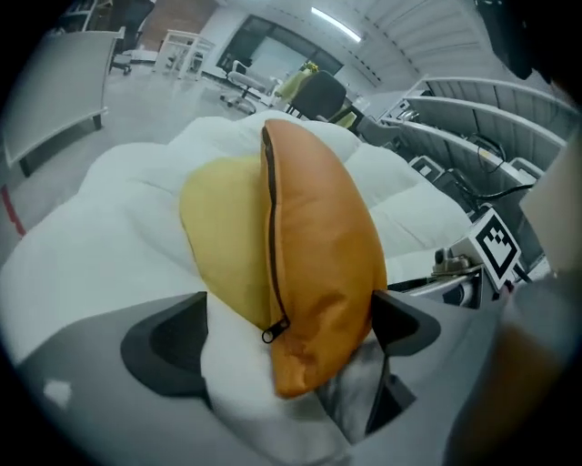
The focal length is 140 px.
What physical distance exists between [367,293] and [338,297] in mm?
31

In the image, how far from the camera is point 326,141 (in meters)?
0.38

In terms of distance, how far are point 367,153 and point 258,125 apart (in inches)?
13.79

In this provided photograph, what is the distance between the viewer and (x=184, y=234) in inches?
4.56

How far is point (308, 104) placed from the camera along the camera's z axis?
99.9 cm

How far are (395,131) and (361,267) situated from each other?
1119 mm

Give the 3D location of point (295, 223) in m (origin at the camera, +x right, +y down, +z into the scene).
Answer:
(0.002, -0.004, 0.108)

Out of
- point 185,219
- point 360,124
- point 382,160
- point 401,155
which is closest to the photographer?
point 185,219

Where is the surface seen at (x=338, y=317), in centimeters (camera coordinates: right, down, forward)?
(3.4, 6.5, 8.7)

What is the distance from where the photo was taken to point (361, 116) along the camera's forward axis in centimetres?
65.1

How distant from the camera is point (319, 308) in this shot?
0.09 meters

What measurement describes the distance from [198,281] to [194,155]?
237 millimetres

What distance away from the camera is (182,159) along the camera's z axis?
0.608 feet

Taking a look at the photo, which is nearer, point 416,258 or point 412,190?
point 416,258

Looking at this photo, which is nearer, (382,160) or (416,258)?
(416,258)

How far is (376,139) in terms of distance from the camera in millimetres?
753

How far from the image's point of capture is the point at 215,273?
4.30 inches
